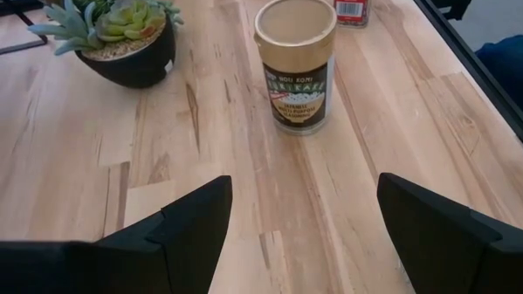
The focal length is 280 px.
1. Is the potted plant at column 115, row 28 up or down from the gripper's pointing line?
up
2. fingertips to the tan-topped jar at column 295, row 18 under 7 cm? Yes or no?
no
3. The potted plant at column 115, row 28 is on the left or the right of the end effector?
left
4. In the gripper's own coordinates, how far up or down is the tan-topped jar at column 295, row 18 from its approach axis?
up: 2.7 in
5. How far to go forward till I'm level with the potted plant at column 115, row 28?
7.6 in
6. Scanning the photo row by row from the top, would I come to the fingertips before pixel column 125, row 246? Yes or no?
yes
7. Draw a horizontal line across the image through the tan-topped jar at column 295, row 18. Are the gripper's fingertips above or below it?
below
